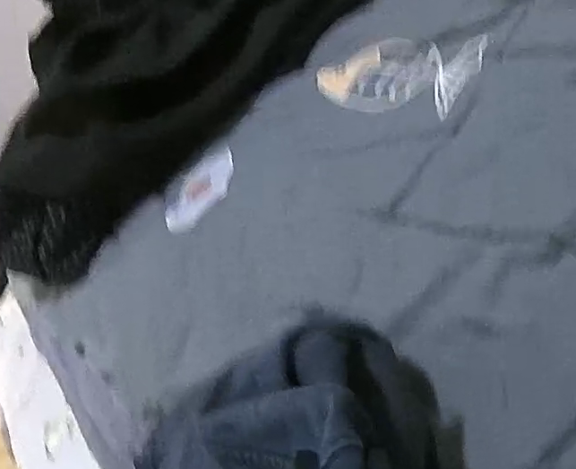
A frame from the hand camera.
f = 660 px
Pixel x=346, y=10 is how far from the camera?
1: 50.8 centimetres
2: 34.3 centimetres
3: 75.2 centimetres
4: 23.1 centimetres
1: 50.8 centimetres
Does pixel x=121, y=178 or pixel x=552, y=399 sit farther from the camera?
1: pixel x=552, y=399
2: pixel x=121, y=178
2: pixel x=121, y=178
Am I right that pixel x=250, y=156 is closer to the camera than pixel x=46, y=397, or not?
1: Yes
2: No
1: Yes
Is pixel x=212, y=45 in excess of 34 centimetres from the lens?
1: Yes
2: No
1: Yes
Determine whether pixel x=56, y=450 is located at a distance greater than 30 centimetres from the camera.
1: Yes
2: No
1: Yes
